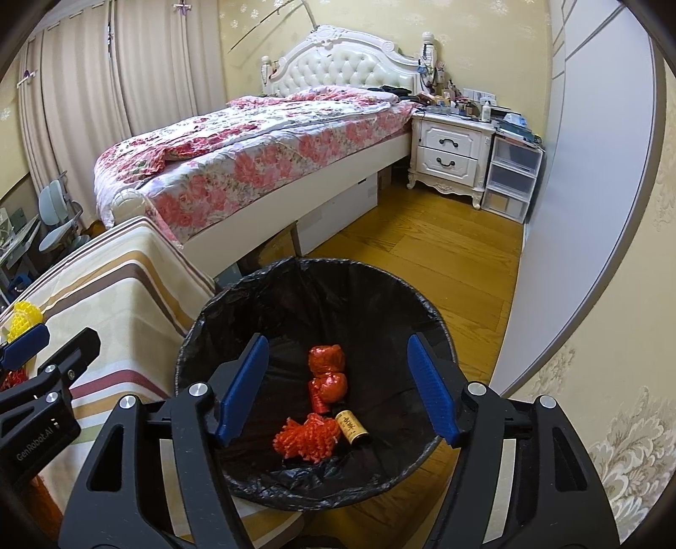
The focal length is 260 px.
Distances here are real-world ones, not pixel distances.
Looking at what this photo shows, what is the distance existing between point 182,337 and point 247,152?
2.000ft

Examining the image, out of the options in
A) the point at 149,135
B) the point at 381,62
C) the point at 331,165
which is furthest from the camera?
the point at 381,62

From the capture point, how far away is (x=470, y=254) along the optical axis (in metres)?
1.19

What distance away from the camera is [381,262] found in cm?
116.9

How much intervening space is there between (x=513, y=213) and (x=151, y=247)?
5.911 ft

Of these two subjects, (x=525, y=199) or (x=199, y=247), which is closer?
(x=199, y=247)

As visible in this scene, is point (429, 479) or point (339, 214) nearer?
point (429, 479)

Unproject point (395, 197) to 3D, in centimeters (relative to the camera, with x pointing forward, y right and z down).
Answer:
(164.0, 36.9, -49.1)

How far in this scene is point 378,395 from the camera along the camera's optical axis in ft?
0.87

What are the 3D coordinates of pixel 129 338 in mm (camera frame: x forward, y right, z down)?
(164, -179, 56)

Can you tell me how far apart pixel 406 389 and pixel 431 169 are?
63.59 inches

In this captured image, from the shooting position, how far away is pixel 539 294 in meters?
0.56

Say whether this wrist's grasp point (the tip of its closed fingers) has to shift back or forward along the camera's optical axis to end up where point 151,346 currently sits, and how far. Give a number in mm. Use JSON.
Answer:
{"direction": "forward", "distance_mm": 60}

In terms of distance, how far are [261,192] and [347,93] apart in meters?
1.13

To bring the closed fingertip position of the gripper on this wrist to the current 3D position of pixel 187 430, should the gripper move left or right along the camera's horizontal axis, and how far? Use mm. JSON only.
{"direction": "left", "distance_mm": 43}

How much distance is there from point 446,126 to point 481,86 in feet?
1.90

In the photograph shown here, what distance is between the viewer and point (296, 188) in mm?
943

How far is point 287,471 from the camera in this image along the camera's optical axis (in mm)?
192

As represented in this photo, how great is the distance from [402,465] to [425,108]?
72.19 inches

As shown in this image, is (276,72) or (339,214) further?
(276,72)

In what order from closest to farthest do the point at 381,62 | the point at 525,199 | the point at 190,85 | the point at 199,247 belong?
the point at 199,247 → the point at 525,199 → the point at 381,62 → the point at 190,85

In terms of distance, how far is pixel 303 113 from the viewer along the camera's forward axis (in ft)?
3.09

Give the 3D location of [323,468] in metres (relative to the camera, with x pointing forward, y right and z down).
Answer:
(0.189, -0.014, 0.178)

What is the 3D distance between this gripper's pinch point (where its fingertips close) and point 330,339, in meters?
0.22

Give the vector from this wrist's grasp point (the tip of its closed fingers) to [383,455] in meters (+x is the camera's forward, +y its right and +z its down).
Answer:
(0.053, 0.037, 0.121)

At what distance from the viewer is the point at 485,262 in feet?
3.70

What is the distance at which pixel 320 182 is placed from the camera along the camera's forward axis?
1039 mm
